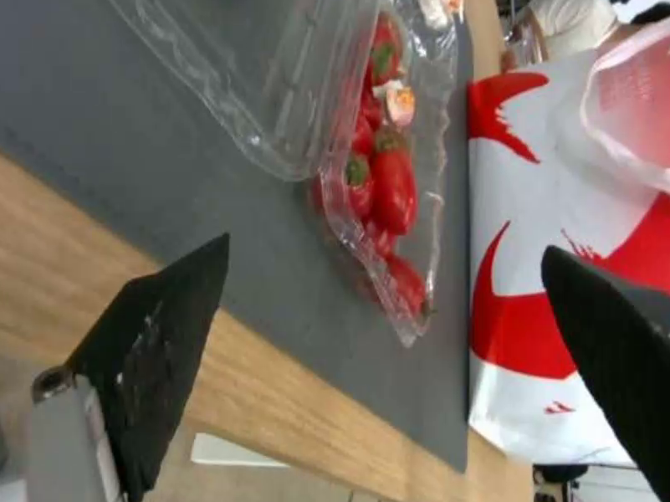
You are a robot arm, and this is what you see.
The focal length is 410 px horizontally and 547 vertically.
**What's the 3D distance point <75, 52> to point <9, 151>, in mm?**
Approx. 27 mm

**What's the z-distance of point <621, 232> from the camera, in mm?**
Approx. 295 mm

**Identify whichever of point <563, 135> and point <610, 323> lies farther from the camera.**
Point <563, 135>

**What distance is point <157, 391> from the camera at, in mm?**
Approx. 84 mm

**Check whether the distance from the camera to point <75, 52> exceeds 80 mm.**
Yes

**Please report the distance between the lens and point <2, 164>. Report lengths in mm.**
Approx. 94 mm

